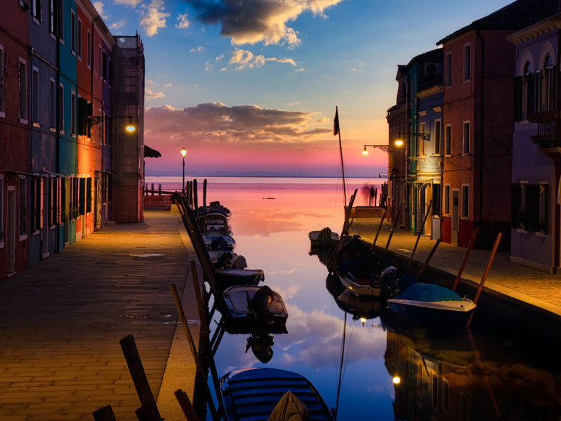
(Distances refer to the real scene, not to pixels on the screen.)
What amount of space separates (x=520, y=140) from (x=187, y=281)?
12.1 m

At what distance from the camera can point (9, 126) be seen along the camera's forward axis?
16.3 m

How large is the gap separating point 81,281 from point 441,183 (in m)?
18.3

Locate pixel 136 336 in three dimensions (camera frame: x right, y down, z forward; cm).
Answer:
(-246, 215, 1088)

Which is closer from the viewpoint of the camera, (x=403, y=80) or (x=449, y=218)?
(x=449, y=218)

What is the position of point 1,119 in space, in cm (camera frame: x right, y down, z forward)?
(-680, -223, 1550)

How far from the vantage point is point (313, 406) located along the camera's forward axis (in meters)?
8.47

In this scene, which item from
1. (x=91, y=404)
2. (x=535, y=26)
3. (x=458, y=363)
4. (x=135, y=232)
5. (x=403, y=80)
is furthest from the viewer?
(x=403, y=80)

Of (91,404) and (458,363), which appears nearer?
(91,404)

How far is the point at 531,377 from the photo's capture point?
465 inches

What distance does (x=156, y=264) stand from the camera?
19679 mm

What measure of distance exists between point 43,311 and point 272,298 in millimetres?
5869

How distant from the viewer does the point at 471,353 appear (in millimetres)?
13664

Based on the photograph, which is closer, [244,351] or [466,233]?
[244,351]

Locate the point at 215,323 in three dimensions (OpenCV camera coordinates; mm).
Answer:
(-1722, 3025, 16835)

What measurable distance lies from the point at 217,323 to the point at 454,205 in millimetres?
14582

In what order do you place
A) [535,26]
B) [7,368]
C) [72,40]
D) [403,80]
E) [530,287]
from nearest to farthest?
[7,368], [530,287], [535,26], [72,40], [403,80]

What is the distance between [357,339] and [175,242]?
12.5m

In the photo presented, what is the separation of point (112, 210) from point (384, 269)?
20287 millimetres

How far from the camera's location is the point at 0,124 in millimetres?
15405

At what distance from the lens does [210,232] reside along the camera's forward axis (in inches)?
1258

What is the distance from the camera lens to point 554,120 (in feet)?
57.4

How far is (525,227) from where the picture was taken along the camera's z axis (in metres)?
20.5
